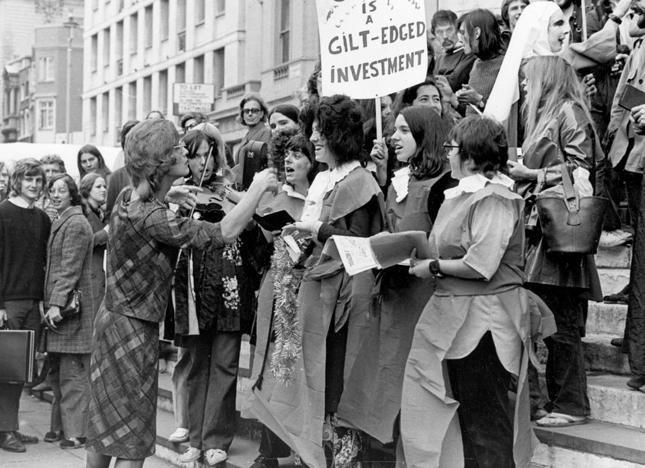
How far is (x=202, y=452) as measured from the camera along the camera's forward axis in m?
5.79

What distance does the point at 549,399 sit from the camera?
516cm

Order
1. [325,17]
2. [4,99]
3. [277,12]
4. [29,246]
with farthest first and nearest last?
[4,99], [277,12], [29,246], [325,17]

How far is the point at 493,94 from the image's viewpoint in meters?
5.48

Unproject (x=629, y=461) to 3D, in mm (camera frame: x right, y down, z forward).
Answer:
(1408, 1045, 4274)

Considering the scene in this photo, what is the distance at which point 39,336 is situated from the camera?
750 centimetres

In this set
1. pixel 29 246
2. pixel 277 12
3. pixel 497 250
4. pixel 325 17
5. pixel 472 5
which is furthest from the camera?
pixel 277 12

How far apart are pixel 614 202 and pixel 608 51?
1.36 metres

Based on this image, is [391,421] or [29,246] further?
[29,246]

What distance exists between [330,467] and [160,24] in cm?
2189

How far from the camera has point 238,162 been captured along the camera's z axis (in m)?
6.94

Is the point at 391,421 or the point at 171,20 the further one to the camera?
the point at 171,20

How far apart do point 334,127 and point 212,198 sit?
3.42 ft

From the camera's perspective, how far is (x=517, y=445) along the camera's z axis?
4.21m

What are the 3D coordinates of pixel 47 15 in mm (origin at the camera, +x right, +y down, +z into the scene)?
(-14888, -11820, 49956)

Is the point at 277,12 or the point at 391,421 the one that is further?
the point at 277,12

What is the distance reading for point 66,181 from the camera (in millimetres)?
7530

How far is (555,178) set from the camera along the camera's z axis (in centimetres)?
479

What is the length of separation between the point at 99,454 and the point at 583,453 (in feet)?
7.60

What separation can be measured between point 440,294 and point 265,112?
152 inches

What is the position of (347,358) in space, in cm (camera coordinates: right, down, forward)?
(13, 64, 476)

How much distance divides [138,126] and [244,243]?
4.73ft

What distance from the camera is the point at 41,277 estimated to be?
24.2 ft
